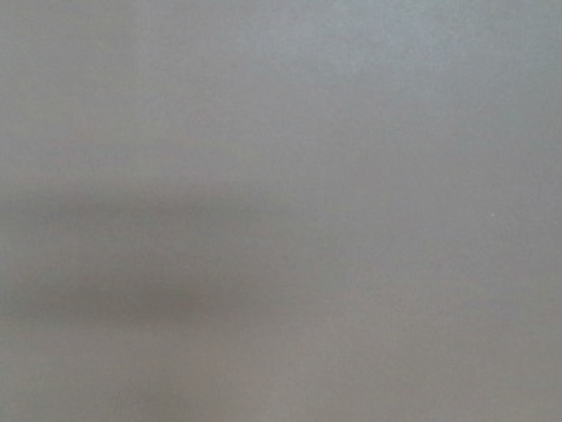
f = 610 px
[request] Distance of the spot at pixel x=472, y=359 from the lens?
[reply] 66 cm
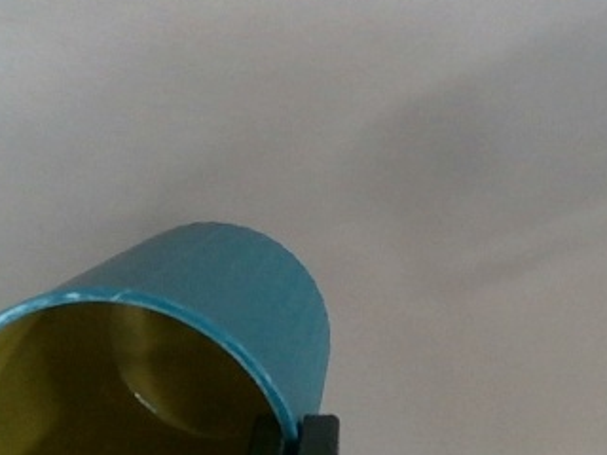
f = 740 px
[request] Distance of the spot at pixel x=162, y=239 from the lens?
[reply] 20 cm
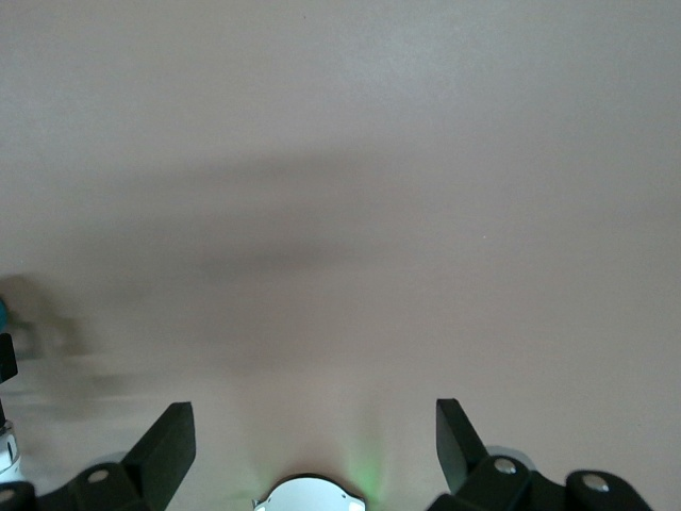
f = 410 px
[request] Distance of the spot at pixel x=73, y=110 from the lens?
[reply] 48 cm
